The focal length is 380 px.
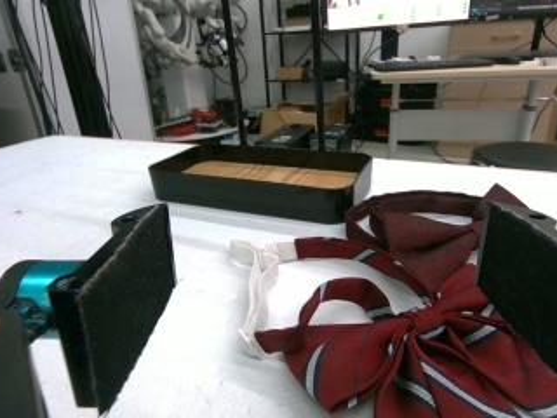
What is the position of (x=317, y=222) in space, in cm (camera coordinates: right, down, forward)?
(3.1, 1.0, 29.7)

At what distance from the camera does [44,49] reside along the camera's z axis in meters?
1.33

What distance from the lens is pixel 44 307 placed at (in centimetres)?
6.9

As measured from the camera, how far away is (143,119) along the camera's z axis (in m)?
2.54

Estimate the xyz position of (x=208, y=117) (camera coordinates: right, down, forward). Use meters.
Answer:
(-0.555, -0.722, 2.996)

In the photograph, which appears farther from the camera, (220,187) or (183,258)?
(220,187)

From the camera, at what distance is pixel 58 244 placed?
0.962 ft

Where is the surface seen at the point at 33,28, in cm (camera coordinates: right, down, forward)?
(-84.8, -62.5, 131.6)

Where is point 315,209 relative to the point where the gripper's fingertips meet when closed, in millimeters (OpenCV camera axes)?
(18, -6, 181)

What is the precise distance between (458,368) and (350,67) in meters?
3.15

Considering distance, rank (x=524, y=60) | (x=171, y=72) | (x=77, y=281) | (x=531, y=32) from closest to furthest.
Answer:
(x=77, y=281), (x=524, y=60), (x=531, y=32), (x=171, y=72)

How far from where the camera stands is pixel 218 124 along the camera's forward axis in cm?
300.5

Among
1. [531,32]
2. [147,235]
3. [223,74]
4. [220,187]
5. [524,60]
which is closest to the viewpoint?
[147,235]

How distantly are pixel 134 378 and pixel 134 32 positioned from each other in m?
2.63

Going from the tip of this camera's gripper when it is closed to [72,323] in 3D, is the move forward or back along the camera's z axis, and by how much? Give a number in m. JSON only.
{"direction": "back", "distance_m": 0.049}

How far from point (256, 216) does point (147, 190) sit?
5.52 inches

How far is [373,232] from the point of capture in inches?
10.78

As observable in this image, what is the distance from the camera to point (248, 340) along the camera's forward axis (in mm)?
174

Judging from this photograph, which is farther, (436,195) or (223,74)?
(223,74)

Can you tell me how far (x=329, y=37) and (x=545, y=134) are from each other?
176.1cm

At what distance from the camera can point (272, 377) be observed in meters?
0.17

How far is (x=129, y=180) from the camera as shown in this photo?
424 millimetres

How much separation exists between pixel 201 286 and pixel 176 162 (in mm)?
197

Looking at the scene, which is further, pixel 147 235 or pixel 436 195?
pixel 436 195

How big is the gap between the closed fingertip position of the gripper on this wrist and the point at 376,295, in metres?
0.10

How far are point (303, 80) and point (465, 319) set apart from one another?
3074 millimetres

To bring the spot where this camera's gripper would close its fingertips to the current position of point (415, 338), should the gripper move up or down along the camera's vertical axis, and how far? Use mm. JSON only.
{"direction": "down", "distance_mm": 50}
